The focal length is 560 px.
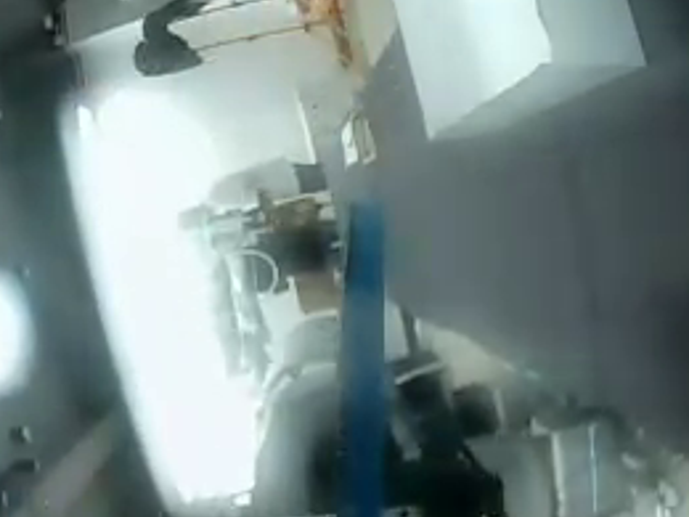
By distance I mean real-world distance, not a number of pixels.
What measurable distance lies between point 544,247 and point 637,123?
28.1 centimetres

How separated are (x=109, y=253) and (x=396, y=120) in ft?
12.503

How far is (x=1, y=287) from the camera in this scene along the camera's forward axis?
3.667 m

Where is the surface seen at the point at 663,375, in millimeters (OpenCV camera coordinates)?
(326, 107, 495)

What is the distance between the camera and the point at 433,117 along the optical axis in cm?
75.5

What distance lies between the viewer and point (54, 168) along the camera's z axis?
4.437 meters

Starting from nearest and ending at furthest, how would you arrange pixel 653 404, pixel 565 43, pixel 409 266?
1. pixel 565 43
2. pixel 653 404
3. pixel 409 266

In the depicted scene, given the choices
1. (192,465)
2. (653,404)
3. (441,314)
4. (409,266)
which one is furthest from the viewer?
(192,465)

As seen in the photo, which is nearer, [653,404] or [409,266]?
[653,404]

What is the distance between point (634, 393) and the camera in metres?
0.557

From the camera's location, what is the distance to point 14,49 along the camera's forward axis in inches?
159.41

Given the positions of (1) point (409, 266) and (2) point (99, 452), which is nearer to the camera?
(1) point (409, 266)

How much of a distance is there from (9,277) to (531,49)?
433.6cm

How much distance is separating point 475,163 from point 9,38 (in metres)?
4.696

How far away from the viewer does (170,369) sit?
4471 mm

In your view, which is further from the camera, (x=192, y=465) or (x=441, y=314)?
(x=192, y=465)

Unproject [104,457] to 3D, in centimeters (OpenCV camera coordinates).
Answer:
(-201.4, 155.8, 411.9)

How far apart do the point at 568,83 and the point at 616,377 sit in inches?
13.46

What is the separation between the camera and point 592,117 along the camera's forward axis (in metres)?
0.539

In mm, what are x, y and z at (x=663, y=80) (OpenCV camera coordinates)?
(269, -167, 413)

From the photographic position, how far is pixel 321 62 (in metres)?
4.793

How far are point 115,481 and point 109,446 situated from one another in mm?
397

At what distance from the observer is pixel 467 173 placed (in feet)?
3.099
